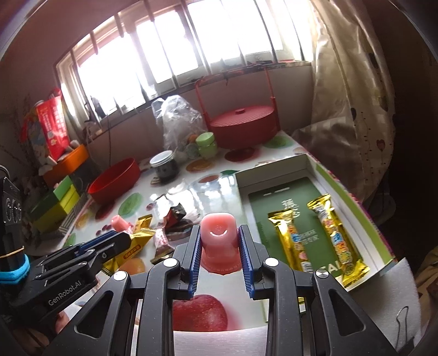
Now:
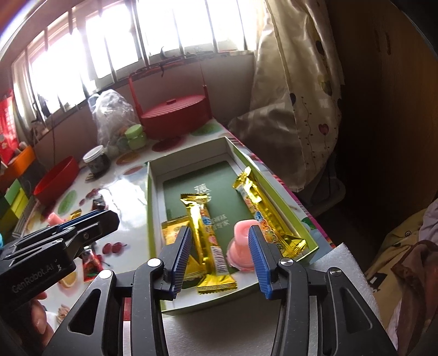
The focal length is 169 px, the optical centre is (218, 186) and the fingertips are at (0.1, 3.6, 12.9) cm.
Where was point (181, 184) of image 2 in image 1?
[267, 198]
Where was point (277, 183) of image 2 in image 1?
[355, 202]
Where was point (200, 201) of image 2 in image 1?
[288, 218]
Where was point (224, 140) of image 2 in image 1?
[305, 157]
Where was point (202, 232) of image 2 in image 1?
[292, 249]
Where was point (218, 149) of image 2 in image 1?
[299, 165]
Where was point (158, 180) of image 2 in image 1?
[243, 191]
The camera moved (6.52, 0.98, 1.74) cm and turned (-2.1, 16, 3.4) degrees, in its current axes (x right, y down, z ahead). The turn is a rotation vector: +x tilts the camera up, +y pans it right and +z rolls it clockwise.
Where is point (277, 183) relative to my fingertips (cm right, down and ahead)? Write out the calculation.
Same point in image 1: (355, 202)
Lens distortion: too large to triangulate
Depth ~ 24.1 cm
Right of the camera ~ 8.8 cm
Down from the camera ~ -0.5 cm
From the fingertips = (right, down, depth) - fingertips = (8.8, -0.5, 24.1) - (0.1, 3.6, 12.9) = (8.7, -4.1, 11.2) cm
Between the fingers? no
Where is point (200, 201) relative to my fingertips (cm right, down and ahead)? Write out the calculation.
Same point in image 1: (288, 218)
Lens distortion: too large to triangulate
Depth ~ 21.3 cm
Right of the camera = (x - centre x) * depth / focal length = (200 - 218) * 21.3 / 169 = -2.3 cm
Down from the camera = (y - centre y) * depth / focal length = (201 - 186) * 21.3 / 169 = 1.9 cm
From the fingertips = (right, down, depth) - fingertips = (-2.3, 1.9, 21.3) - (0.1, 3.6, 12.9) = (-2.4, -1.7, 8.4) cm
Between the fingers? no
